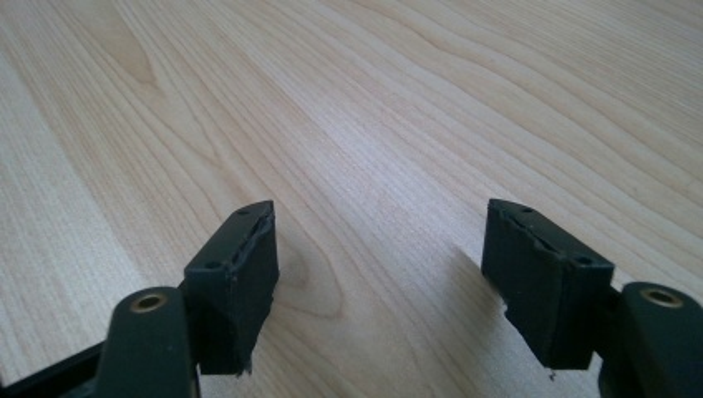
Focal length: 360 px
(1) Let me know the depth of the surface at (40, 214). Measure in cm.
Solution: 11
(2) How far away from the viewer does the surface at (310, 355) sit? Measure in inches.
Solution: 4
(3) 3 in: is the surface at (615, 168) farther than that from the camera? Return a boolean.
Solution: true
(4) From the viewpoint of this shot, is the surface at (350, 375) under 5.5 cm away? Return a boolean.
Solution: false
